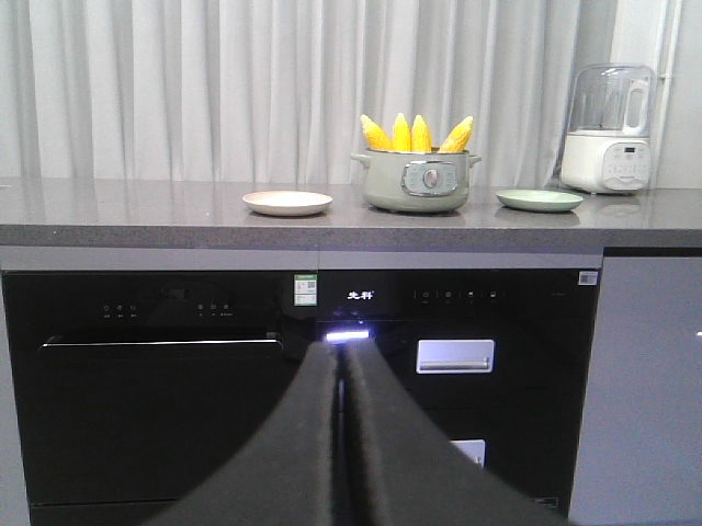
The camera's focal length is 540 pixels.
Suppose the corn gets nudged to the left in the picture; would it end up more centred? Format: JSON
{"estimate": "yes"}

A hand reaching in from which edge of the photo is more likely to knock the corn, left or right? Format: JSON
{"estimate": "right"}

